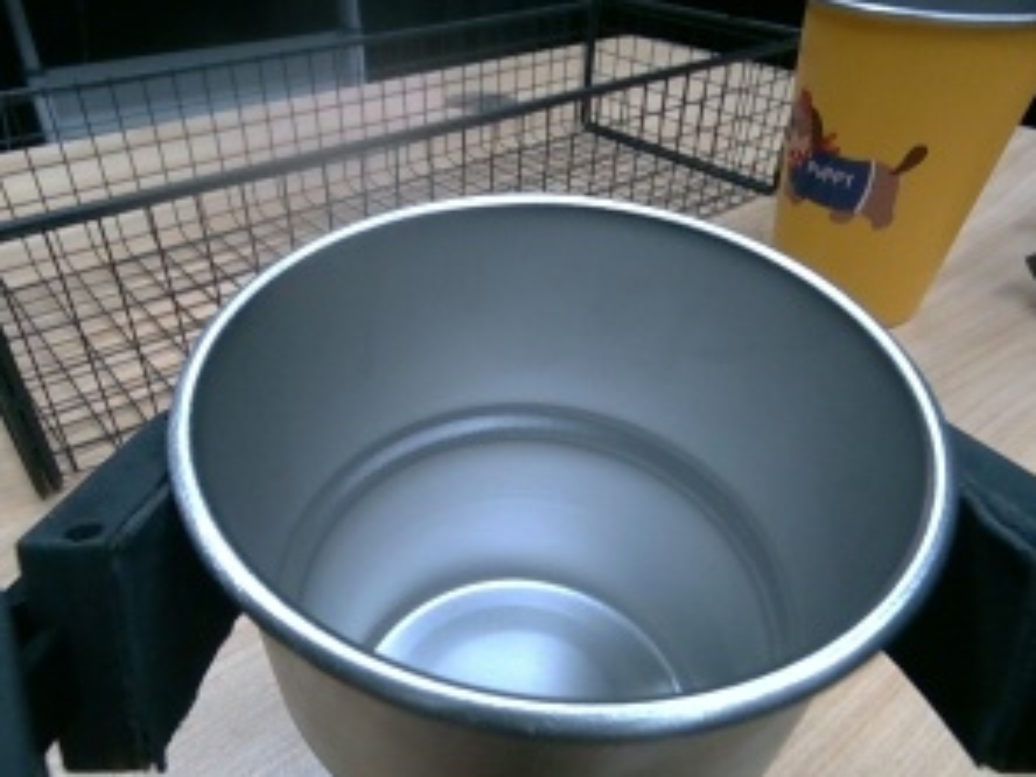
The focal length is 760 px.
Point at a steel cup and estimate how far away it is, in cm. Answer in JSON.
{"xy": [561, 533], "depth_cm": 12.9}
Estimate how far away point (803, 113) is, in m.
0.269
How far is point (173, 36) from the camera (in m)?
1.879
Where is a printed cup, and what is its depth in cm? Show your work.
Pixel: (894, 145)
Edge pixels: (800, 55), (995, 166)
Span in the image = √((995 − 800)² + (166 − 55)²) = 224 px
Actual span ≈ 7.4 cm
Distance from the camera = focal length × actual span / span in the image = 760 × 7.4 / 224 = 25.1 cm
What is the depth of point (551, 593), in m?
0.136
